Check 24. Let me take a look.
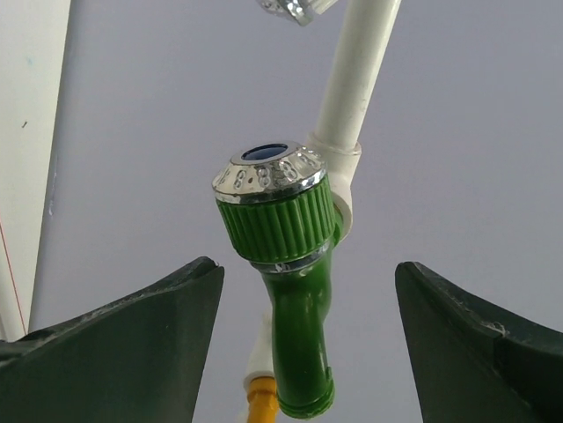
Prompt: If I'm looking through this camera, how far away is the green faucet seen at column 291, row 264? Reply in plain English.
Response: I'd say 12.5 cm.

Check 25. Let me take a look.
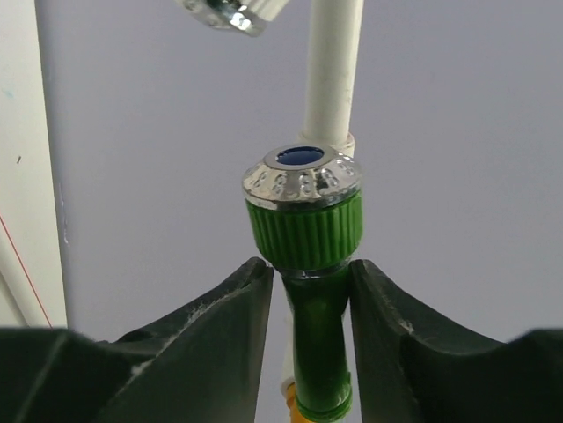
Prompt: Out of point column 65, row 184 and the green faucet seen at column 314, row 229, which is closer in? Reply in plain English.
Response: The closer one is the green faucet seen at column 314, row 229.

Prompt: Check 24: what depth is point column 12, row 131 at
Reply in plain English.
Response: Somewhere near 53.2 cm.

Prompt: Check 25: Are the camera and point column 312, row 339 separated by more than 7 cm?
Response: Yep

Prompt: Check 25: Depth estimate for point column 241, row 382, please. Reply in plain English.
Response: The depth is 9.0 cm.

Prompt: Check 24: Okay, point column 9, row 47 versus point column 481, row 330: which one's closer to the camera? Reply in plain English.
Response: Point column 481, row 330 is closer.

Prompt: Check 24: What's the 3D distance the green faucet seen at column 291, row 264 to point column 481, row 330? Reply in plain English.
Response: About 6.6 cm.

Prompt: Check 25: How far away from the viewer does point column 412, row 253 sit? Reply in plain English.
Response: It's roughly 63.4 cm from the lens.

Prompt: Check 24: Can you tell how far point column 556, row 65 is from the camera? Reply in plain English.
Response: About 58.5 cm from the camera.

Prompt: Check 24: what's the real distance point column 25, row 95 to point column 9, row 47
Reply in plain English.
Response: approx 6.7 cm

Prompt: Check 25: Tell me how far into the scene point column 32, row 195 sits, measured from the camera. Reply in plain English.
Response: 57.7 cm from the camera.

